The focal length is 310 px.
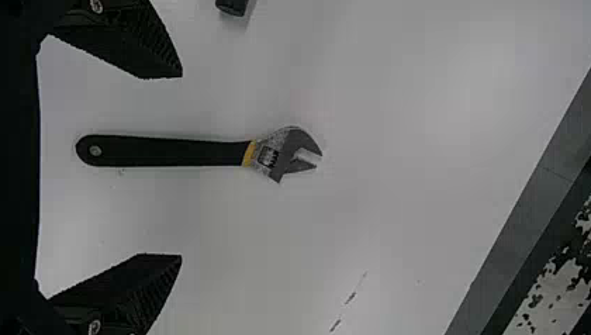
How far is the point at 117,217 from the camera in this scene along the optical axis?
0.849 feet

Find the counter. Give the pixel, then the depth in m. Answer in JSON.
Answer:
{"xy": [391, 173], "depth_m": 0.294}

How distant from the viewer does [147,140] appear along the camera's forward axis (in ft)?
0.787

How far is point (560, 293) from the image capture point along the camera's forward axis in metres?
1.469

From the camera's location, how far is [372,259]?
1.037ft

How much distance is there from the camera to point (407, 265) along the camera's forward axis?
326 millimetres

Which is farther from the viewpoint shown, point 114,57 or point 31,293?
point 114,57

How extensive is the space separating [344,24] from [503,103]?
17.8 cm

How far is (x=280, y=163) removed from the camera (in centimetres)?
25.9

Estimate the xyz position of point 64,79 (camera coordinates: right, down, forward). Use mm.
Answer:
(-173, -66, 226)

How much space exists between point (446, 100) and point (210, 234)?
252 mm

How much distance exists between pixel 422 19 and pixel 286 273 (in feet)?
0.871

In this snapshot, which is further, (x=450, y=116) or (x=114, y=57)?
(x=450, y=116)

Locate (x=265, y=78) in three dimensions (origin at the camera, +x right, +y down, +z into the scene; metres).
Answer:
(-0.025, -0.074, 0.251)

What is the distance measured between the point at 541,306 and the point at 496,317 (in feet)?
0.815

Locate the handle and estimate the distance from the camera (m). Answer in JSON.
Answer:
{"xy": [166, 151], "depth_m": 0.244}

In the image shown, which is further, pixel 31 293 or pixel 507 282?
pixel 507 282

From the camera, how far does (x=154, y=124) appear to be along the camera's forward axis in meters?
0.245

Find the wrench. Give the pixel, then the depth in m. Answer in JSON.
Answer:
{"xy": [268, 152], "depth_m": 0.257}

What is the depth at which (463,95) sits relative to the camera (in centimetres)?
28.6
